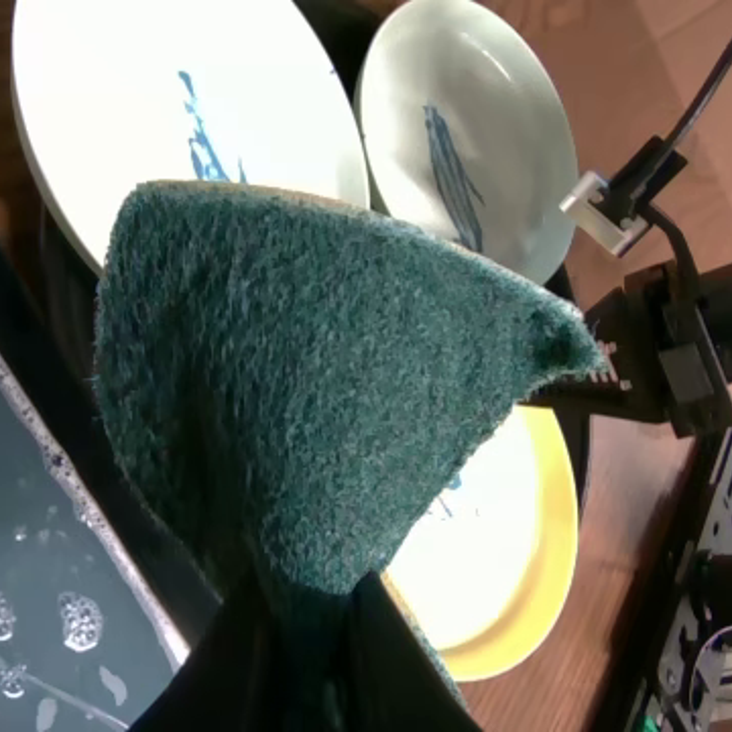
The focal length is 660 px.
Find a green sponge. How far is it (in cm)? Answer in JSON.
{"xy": [324, 387], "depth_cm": 8.0}
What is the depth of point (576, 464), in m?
0.443
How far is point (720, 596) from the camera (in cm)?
44.5
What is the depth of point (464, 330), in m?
0.082
